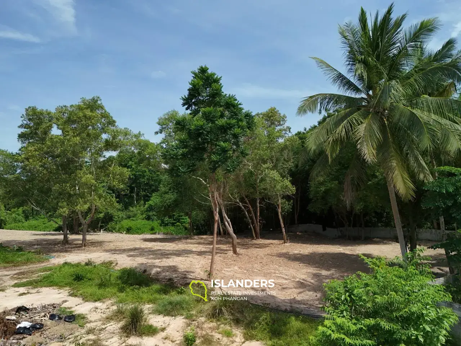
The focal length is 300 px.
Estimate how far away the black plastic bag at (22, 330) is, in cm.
545.7
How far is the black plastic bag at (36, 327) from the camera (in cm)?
566.8
